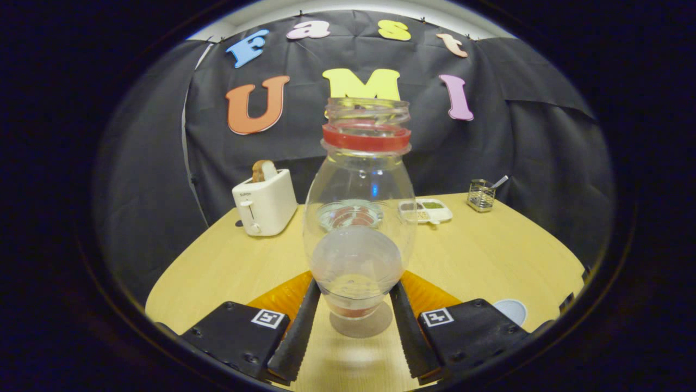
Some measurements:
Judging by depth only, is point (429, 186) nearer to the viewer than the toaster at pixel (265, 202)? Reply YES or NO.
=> NO.
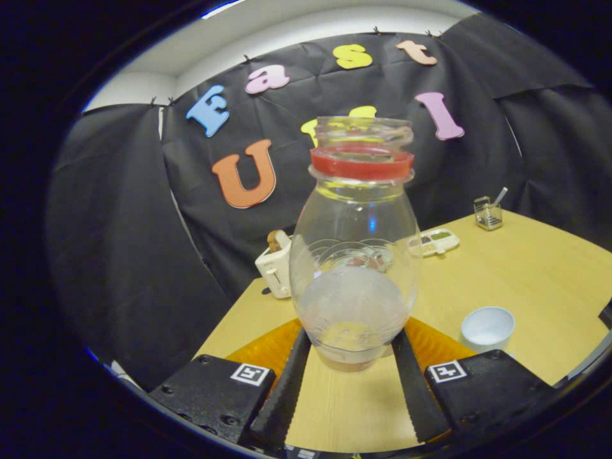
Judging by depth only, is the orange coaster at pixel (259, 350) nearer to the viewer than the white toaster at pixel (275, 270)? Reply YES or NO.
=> YES.
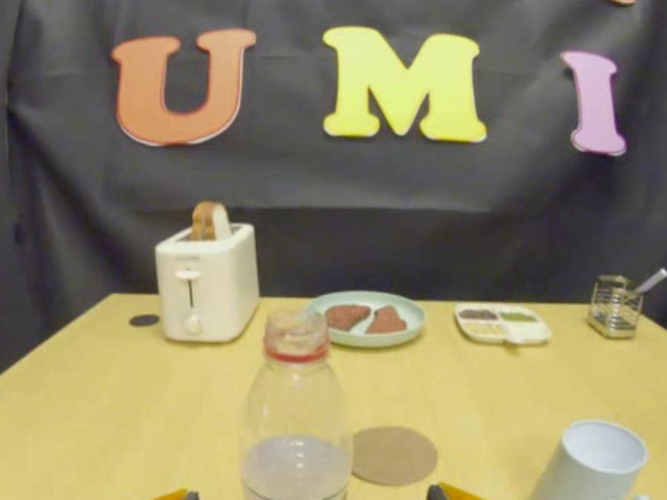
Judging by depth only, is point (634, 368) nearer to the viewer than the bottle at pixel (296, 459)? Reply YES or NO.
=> NO.
